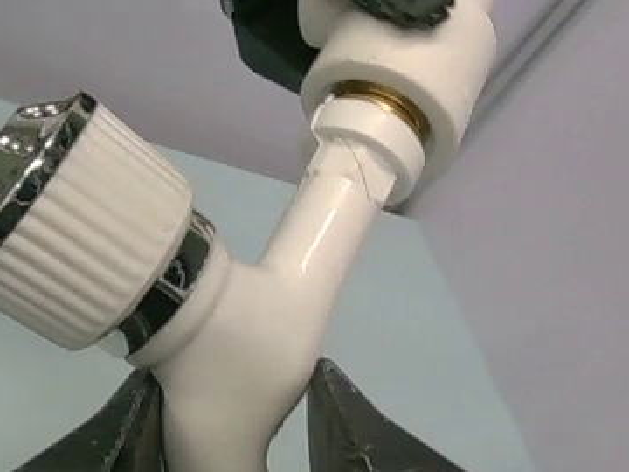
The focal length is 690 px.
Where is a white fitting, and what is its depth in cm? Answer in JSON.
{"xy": [437, 65], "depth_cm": 13.4}
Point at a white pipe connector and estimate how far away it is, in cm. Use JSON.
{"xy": [72, 229], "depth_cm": 10.5}
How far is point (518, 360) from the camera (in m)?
0.80
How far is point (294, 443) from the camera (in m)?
0.60
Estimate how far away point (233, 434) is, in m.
0.13
